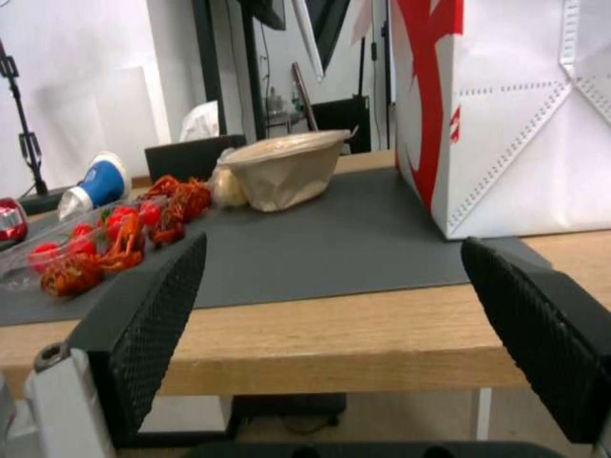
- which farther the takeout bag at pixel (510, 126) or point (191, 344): takeout bag at pixel (510, 126)
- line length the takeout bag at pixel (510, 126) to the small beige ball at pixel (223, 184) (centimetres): 38.2
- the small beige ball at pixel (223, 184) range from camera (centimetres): 49.0
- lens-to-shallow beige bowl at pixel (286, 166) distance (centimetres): 42.4
